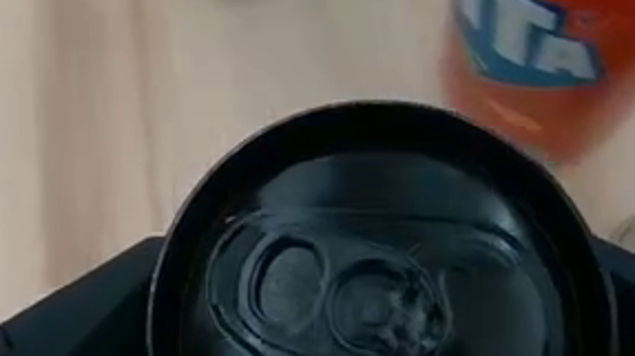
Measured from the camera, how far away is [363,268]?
91mm

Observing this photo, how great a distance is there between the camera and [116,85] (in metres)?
0.323

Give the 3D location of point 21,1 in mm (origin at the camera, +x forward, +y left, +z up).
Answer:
(340, 143, 86)

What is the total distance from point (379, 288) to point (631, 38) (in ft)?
0.318

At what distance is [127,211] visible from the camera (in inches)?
12.02

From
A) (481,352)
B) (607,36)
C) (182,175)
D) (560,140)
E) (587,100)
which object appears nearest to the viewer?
(481,352)

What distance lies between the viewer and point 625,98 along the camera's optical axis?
0.188 m

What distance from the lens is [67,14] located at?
33.5 centimetres

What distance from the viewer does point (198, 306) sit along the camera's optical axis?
0.301 ft

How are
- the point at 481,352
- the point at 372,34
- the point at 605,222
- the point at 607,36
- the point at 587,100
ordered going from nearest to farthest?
the point at 481,352, the point at 607,36, the point at 587,100, the point at 605,222, the point at 372,34

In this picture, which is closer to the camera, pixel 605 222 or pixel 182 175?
pixel 605 222

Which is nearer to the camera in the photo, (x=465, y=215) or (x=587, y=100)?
(x=465, y=215)

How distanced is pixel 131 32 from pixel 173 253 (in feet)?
0.849

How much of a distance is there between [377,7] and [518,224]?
0.631 ft

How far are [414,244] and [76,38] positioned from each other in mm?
280

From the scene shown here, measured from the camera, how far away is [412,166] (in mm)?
96

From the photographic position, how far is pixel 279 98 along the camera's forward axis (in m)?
0.266

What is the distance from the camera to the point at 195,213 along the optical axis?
0.303 ft

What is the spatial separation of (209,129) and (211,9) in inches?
1.96

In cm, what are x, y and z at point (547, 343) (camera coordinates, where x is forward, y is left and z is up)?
(8.9, -2.8, -2.0)

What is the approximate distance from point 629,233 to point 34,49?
27.0 centimetres

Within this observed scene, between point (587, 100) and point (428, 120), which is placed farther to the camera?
point (587, 100)

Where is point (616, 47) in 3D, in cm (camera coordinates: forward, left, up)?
(15.7, -6.5, 2.9)
